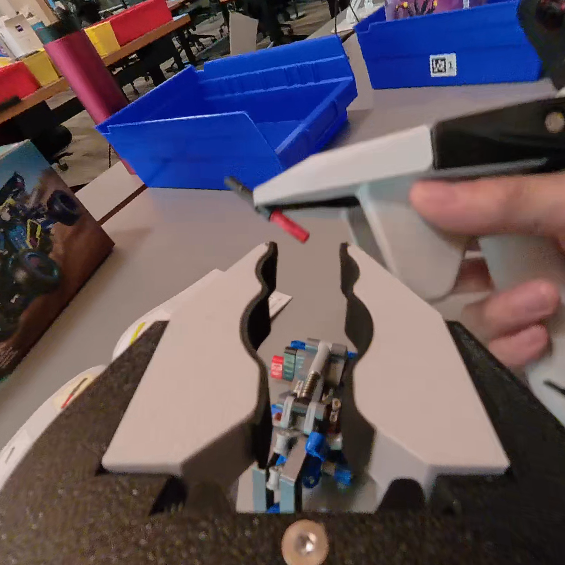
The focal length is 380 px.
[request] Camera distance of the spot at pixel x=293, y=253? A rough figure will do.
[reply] 36 cm
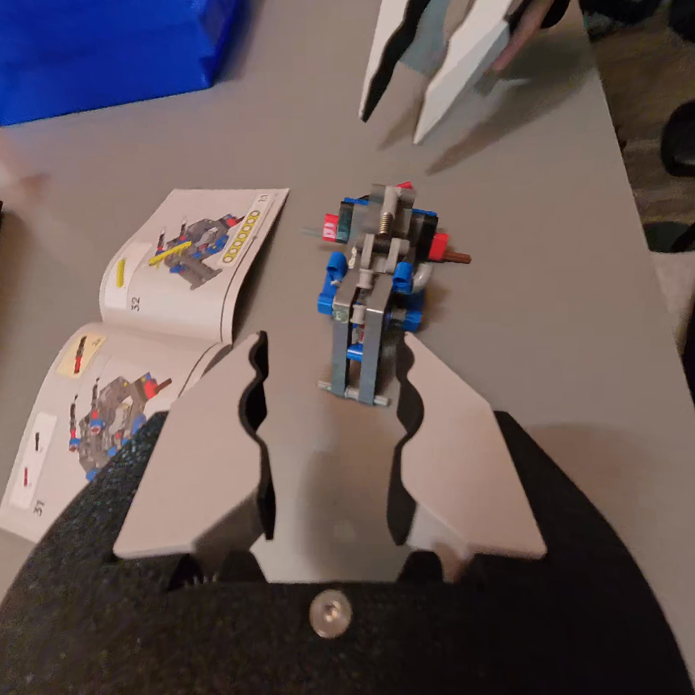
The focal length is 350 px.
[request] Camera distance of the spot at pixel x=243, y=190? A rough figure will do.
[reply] 28 cm
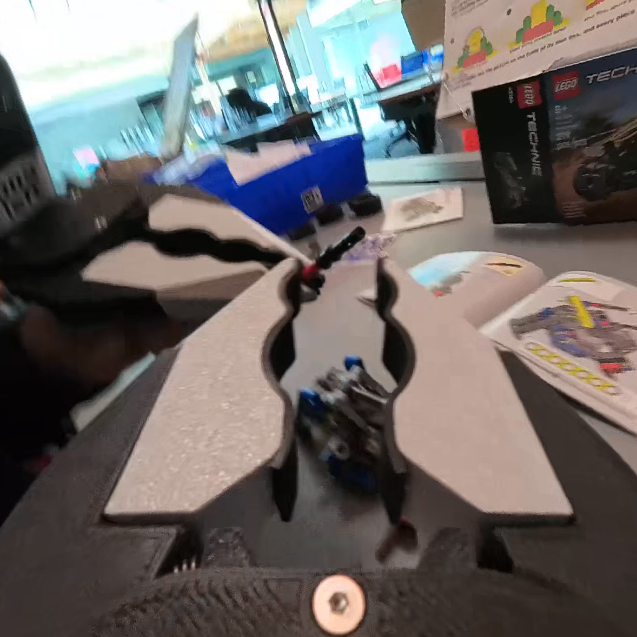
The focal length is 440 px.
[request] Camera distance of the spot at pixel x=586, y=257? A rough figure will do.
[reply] 35 cm
